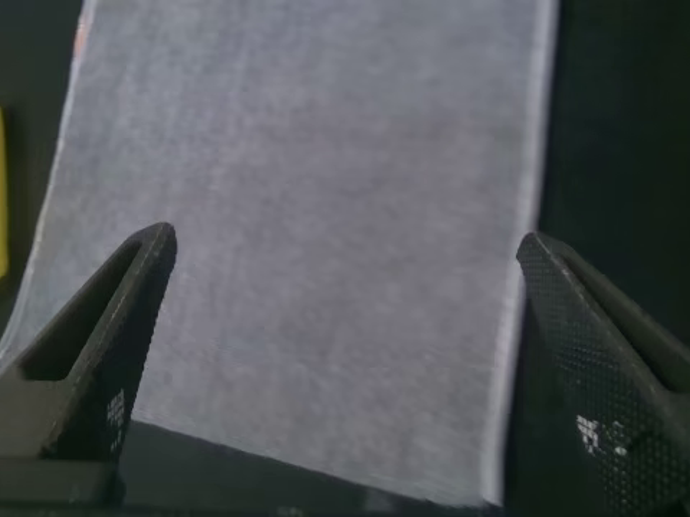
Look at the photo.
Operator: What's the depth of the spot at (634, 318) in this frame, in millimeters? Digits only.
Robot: 94
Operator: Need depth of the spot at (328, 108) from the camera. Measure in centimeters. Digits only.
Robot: 25.9
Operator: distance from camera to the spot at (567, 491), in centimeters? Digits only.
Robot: 19.3
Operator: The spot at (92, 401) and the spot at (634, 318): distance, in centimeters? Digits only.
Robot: 10.1
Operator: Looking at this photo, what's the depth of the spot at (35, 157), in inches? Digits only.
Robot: 13.7
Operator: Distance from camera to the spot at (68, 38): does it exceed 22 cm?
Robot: yes
